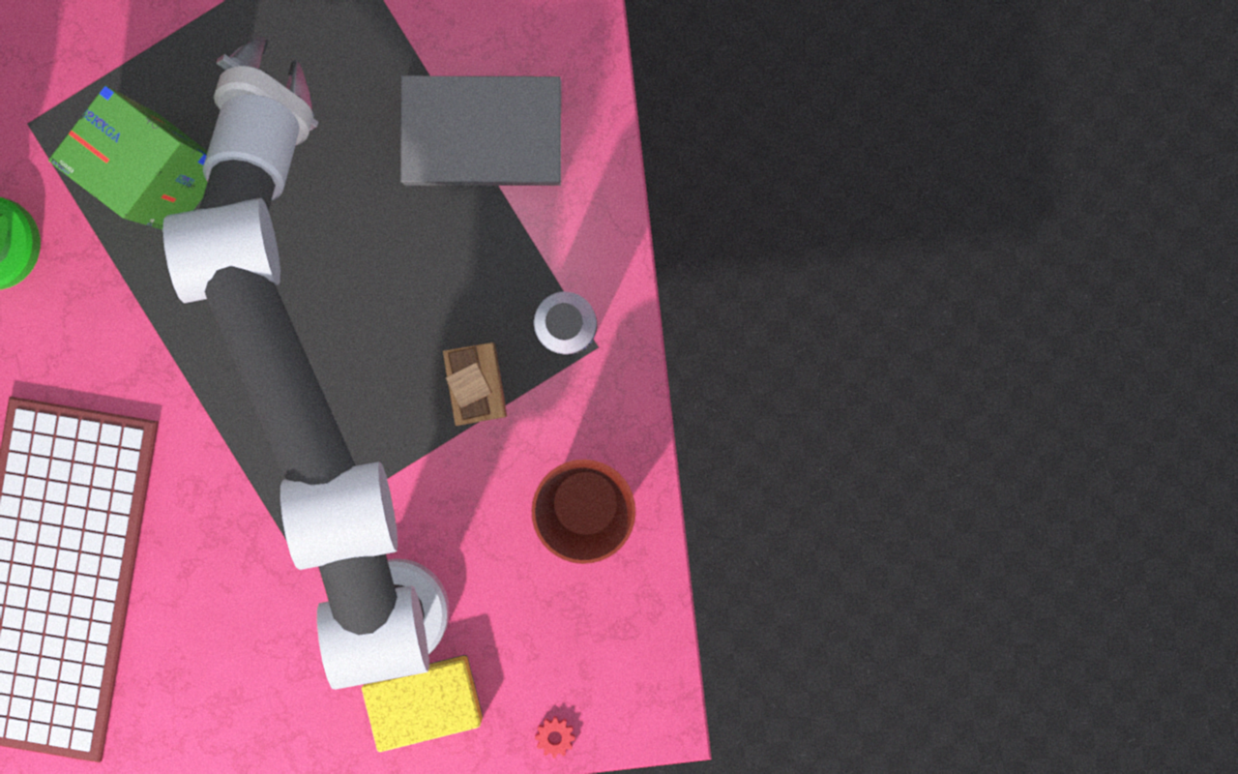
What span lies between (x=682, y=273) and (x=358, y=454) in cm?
71.6

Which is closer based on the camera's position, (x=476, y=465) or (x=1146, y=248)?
(x=476, y=465)

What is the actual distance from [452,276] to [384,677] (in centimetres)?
38.1

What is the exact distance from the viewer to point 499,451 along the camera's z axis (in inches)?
73.23

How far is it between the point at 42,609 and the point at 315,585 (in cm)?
23.6

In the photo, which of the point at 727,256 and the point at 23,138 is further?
the point at 727,256

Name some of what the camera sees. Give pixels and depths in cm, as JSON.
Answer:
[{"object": "cube", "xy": [469, 385], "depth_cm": 177.4}, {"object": "bottle", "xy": [566, 323], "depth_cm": 170.4}]

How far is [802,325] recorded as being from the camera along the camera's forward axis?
248.1 centimetres

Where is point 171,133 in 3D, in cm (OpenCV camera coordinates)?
(-35.4, -20.0, 168.6)

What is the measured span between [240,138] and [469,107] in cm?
22.4

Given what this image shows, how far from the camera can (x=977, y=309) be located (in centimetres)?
248.1

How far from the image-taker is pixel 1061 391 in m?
2.482

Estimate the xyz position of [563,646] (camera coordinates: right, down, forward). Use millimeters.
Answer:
(-49, 227, 1862)

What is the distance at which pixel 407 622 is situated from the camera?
1643 mm

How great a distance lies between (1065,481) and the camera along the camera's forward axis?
97.77 inches

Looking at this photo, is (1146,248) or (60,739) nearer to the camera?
(60,739)

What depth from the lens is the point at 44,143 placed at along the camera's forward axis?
1857 millimetres

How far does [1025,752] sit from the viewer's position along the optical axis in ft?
8.159
